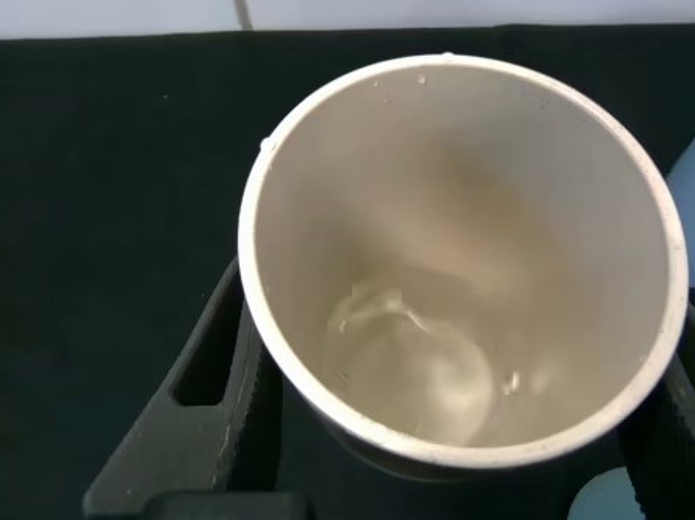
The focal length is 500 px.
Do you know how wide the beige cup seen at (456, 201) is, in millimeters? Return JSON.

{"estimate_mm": 70}

